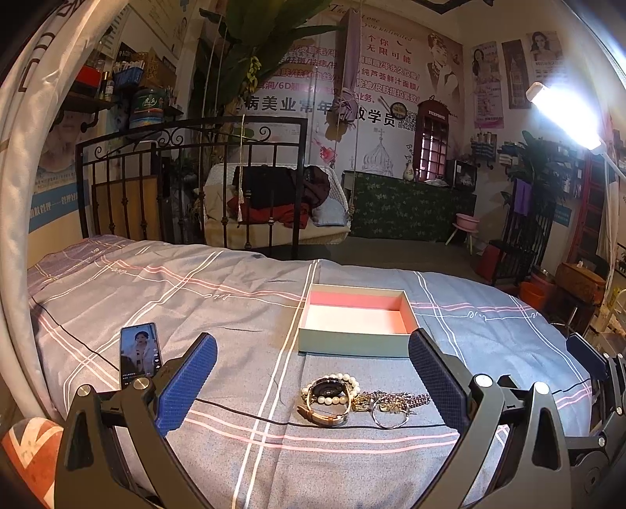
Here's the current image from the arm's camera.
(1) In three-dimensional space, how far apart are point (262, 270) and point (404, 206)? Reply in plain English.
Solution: The Euclidean distance from point (262, 270) to point (404, 206) measures 2.45 m.
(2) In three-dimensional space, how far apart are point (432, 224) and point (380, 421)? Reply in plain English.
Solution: The Euclidean distance from point (432, 224) to point (380, 421) measures 3.01 m.
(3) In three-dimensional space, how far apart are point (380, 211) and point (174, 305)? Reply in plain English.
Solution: The Euclidean distance from point (380, 211) to point (174, 305) measures 2.52 m.
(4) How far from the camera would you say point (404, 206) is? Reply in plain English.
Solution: Seen from the camera, point (404, 206) lies at a depth of 2.65 m.
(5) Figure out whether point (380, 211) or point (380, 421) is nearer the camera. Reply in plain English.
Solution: Between point (380, 421) and point (380, 211), the one more in the foreground is point (380, 421).
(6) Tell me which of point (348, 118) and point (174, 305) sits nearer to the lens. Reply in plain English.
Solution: Between point (348, 118) and point (174, 305), the one closer to the camera is point (174, 305).
